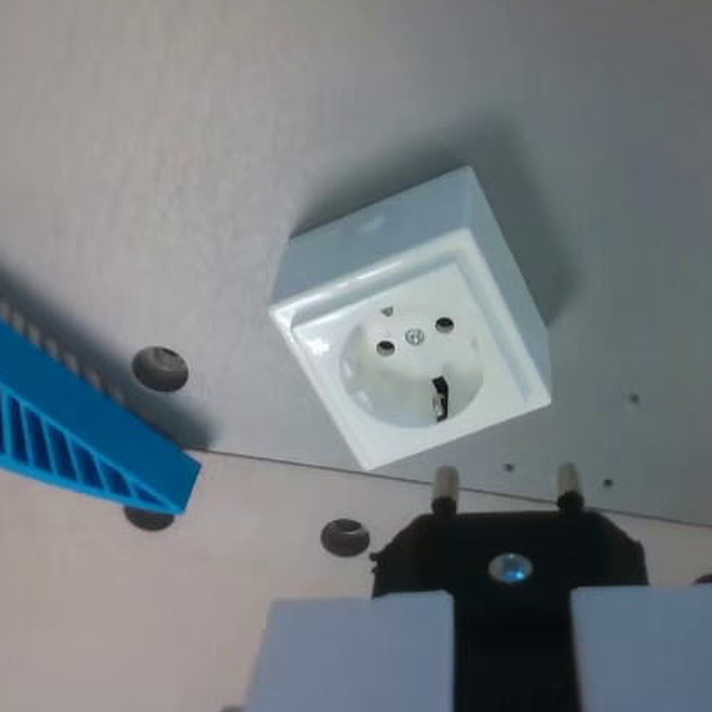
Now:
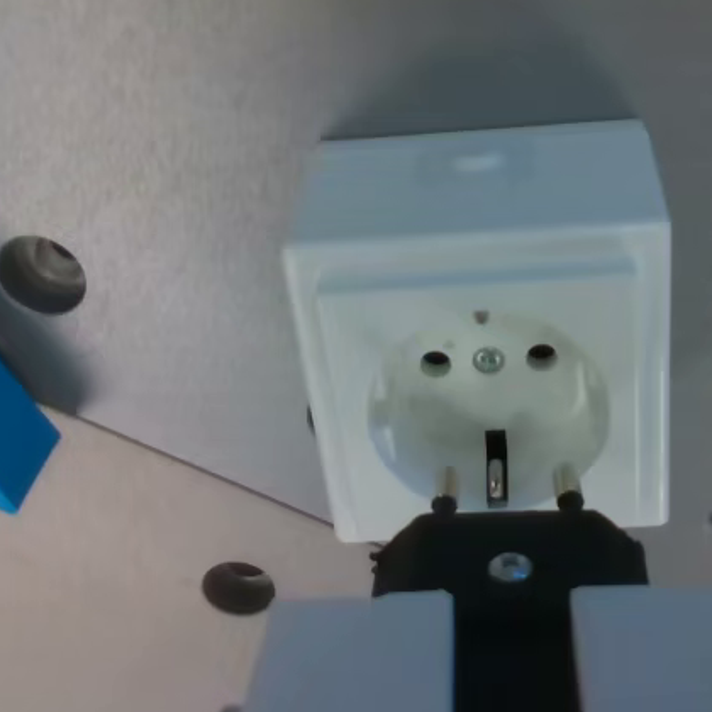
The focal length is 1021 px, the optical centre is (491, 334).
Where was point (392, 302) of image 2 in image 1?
[334, 320]
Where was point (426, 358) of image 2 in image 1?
[379, 346]
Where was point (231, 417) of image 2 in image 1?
[300, 424]
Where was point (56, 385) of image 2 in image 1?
[191, 435]
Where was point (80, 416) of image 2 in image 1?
[210, 450]
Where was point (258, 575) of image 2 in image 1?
[357, 529]
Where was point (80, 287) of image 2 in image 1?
[185, 370]
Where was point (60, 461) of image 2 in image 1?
[206, 481]
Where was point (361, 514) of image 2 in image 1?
[370, 455]
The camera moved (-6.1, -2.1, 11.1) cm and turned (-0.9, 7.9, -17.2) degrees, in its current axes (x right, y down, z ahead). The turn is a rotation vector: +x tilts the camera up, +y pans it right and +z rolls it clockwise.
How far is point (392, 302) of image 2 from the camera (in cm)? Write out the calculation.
Same point in image 1: (334, 320)
Lens distortion: small
With the camera's turn undone = (334, 320) rotated by (0.9, -7.9, 17.2) degrees = (202, 235)
Shift in x = 202 - 392 = -190 px
Pixels from centre = 202 - 491 = -289 px
Depth = (focal length · move right - pixels from centre · move ahead) / shift = (1021 · (-6.1) - (-289) · 11.1) / (-190) = (-6228.1 - (-3207.9)) / (-190) = -3020.2 / (-190) = 15.9 cm
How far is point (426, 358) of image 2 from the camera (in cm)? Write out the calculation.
Same point in image 1: (379, 346)
Lens distortion: small
With the camera's turn undone = (379, 346) rotated by (0.9, -7.9, 17.2) degrees = (239, 274)
Shift in x = 239 - 426 = -187 px
Pixels from centre = 239 - 491 = -252 px
Depth = (focal length · move right - pixels from centre · move ahead) / shift = (1021 · (-6.1) - (-252) · 11.1) / (-187) = (-6228.1 - (-2797.2)) / (-187) = -3430.9 / (-187) = 18.3 cm
